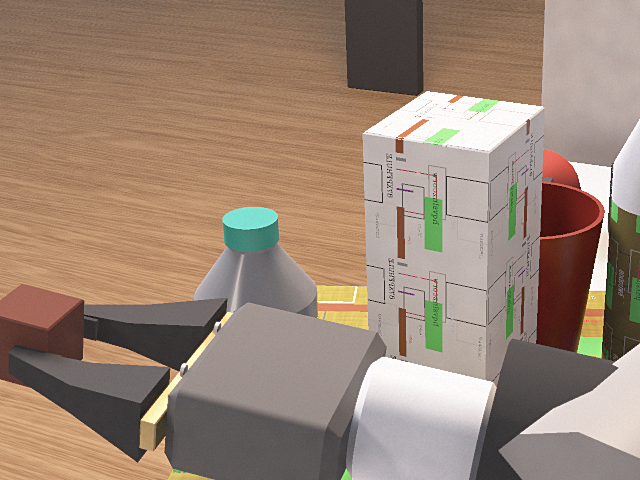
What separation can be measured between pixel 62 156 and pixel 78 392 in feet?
10.809

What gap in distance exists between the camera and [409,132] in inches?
24.62

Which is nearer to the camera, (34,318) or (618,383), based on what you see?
(618,383)

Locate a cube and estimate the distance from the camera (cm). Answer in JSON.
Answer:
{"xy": [40, 325], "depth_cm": 44.7}

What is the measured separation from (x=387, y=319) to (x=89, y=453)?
164.3 cm

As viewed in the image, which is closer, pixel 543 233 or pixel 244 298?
pixel 244 298

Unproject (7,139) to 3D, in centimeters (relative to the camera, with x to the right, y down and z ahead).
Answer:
(-98.1, -31.5, 379.4)

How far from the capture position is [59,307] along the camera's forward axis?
46.0cm

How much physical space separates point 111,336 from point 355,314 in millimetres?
398

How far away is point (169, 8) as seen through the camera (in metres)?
5.262

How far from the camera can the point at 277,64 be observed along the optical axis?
4.416m

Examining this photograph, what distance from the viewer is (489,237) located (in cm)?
61.7

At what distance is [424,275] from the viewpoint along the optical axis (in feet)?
2.112

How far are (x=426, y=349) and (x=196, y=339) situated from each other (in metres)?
0.225

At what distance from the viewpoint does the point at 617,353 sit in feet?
2.448

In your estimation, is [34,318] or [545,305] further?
[545,305]

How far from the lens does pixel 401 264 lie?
2.128 ft

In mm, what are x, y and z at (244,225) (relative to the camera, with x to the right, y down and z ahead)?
(-40, -8, 642)
